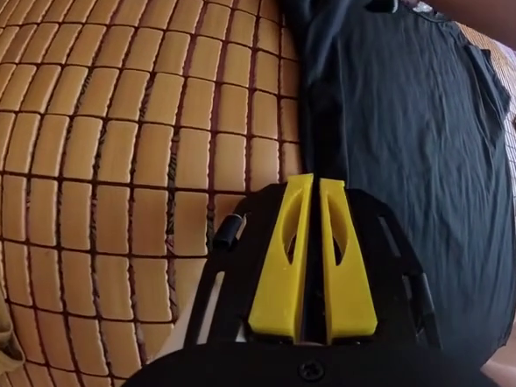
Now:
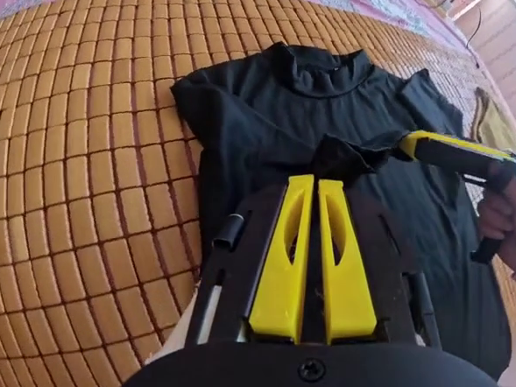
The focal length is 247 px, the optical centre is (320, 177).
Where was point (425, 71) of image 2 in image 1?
[487, 52]
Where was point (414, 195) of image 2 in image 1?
[466, 114]
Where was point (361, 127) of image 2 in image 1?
[435, 46]
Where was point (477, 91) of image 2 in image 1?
out of view
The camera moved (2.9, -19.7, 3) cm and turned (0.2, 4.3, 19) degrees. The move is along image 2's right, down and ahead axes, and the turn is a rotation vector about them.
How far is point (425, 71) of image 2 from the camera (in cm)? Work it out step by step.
In image 1: (487, 52)
Lens distortion: too large to triangulate
Estimated depth ≈ 50.0 cm
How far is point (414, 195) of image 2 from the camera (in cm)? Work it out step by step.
In image 1: (466, 114)
Lens distortion: too large to triangulate
Estimated depth ≈ 34.4 cm
